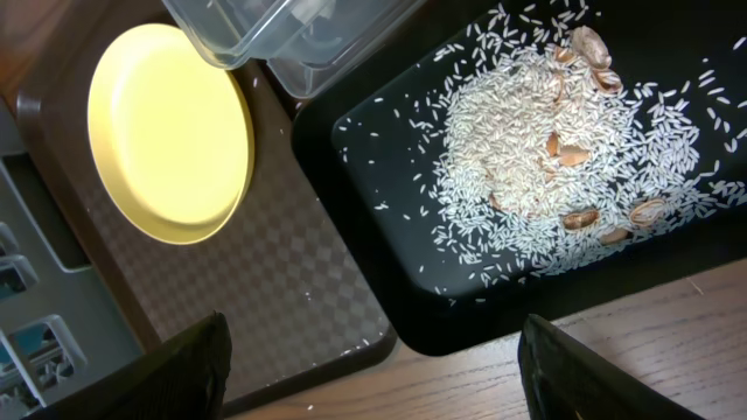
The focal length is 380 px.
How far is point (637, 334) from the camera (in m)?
0.24
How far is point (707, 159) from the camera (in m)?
0.20
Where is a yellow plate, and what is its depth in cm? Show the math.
Pixel: (169, 120)
Opposite edges: (98, 66), (237, 205)
Size in pixels = sqrt((237 - 98)**2 + (205 - 66)**2) = 197 px
Real size ~ 18.0 cm
Depth = focal length * real size / size in pixels = 380 * 18.0 / 197 = 34.7 cm
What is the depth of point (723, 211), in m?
0.20
